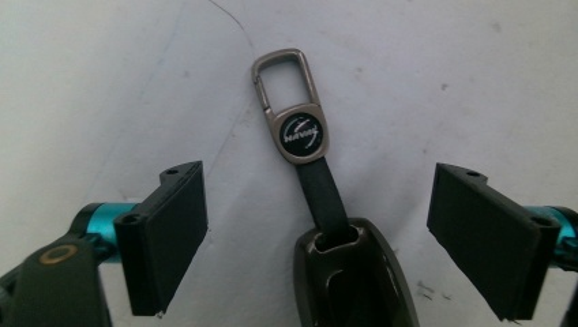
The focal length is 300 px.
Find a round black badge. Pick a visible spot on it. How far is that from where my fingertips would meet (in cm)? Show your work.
Where the fingertips would meet: pixel (314, 183), depth ~ 11.4 cm
Round black badge: pixel (301, 130), depth ~ 10.6 cm
Forward = object depth - fingertip depth = 10.6 - 11.4 = -0.8 cm
Right of the fingertips ~ -0.5 cm
Down from the fingertips ~ -1.9 cm
Total distance = sqrt(forward**2 + right**2 + down**2) = sqrt((-0.8)**2 + (-0.5)**2 + (-1.9)**2) = 2.1 cm
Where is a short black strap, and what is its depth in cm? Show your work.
Pixel: (315, 179)
Edges: (309, 162), (339, 240)
Size in pixels = sqrt((339 - 309)**2 + (240 - 162)**2) = 84 px
Physical size ~ 2.9 cm
Depth = focal length * physical size / size in pixels = 300 * 2.9 / 84 = 10.4 cm
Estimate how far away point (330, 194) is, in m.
0.10
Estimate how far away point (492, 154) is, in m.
0.12
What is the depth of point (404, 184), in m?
0.12
